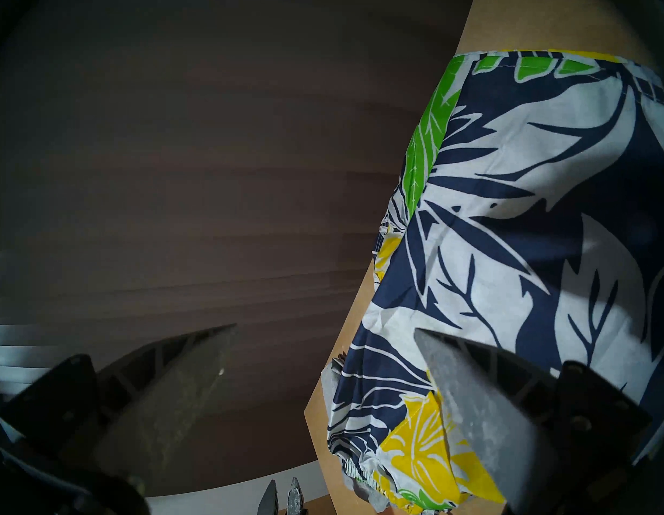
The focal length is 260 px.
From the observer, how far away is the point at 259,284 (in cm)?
109.9

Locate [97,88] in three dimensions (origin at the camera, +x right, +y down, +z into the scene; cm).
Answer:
(-52.2, -37.9, 44.9)

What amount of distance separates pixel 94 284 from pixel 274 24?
0.995 meters

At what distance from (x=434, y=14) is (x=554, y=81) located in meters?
0.736

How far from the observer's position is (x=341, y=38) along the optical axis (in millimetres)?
573

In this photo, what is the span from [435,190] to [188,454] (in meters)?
2.518

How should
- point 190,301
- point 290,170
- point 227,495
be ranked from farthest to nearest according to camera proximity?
point 227,495 > point 190,301 > point 290,170

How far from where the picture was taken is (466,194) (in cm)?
16.8

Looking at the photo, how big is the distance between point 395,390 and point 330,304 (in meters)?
1.147

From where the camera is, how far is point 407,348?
0.221m

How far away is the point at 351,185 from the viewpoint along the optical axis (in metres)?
0.912

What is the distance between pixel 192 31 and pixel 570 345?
2.469ft

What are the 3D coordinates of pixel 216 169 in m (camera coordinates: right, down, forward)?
(-0.326, -0.249, 0.710)

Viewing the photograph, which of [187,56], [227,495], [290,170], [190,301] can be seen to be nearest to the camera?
[187,56]

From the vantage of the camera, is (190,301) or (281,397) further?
(281,397)

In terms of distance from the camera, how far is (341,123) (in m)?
0.742

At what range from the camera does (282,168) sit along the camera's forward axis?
78.0 centimetres

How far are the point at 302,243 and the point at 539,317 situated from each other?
91.8cm

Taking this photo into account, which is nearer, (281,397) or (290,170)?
(290,170)

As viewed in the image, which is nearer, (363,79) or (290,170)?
(363,79)

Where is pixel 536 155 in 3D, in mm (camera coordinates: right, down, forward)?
(113, -56, 129)

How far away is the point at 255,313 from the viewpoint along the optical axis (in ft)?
4.026

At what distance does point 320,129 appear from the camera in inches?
28.88
